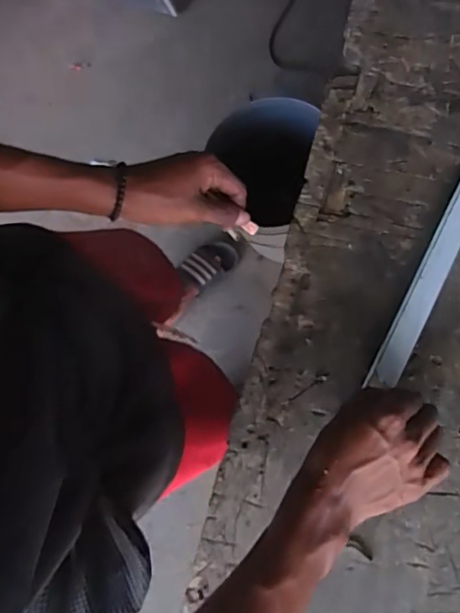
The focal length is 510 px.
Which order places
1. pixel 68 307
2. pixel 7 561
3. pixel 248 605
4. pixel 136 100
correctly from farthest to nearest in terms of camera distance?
pixel 136 100 > pixel 68 307 > pixel 248 605 > pixel 7 561

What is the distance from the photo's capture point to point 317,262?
22.01 inches

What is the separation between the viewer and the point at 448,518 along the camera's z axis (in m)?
0.503

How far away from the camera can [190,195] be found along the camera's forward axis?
1.481 ft

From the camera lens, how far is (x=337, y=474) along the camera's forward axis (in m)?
0.434

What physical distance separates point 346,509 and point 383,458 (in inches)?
1.86

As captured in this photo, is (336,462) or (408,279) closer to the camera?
(336,462)

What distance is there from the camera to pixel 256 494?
536mm

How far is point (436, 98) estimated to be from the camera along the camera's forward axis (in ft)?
1.821

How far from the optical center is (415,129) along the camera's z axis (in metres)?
0.557

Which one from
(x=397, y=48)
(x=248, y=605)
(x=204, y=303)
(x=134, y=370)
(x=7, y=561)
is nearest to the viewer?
(x=7, y=561)

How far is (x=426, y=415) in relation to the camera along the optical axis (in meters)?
0.460

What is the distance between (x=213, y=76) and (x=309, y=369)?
125.0cm

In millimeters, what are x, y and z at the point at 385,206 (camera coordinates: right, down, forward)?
(178, -113, 554)

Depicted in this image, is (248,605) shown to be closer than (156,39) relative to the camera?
Yes

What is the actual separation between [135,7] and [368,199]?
1.440 m

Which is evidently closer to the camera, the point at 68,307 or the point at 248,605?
the point at 248,605

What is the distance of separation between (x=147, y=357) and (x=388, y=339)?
24.2cm

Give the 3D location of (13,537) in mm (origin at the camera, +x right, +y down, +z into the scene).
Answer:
(-106, 111, 310)

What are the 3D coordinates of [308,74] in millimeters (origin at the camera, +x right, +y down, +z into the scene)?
(233, -700, 1419)

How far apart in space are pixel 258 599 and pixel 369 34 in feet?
1.942

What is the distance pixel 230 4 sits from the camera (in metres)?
1.458

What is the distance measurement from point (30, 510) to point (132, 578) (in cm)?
19.9
